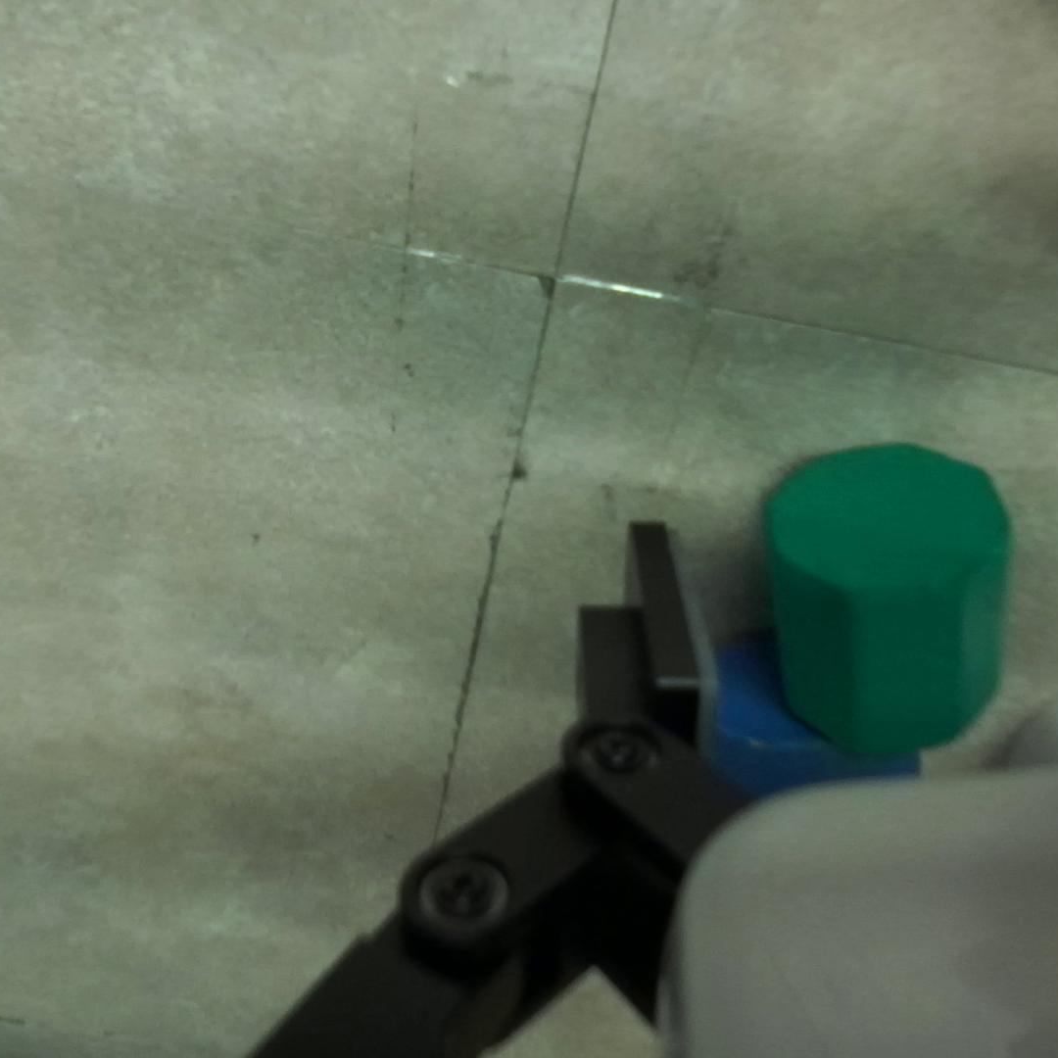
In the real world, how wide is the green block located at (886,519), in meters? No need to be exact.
About 0.04 m.
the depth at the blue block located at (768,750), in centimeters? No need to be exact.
Close to 20 cm.
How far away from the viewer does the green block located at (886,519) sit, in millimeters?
Somewhere near 171 mm.
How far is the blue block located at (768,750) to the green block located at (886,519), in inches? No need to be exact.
Roughly 2 in in a straight line.
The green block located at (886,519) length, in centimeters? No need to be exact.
5 cm, roughly.
